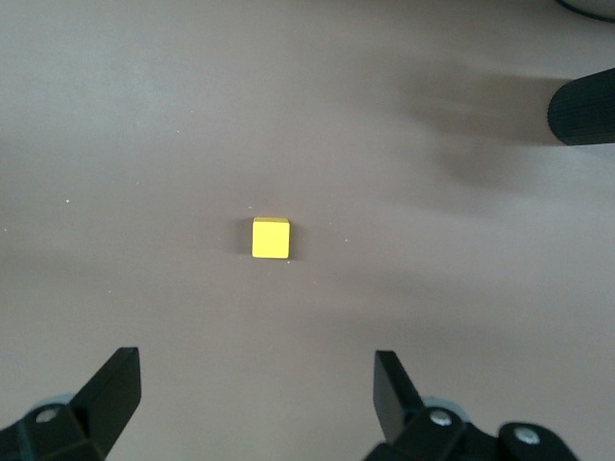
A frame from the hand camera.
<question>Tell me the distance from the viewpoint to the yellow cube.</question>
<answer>543 mm.</answer>
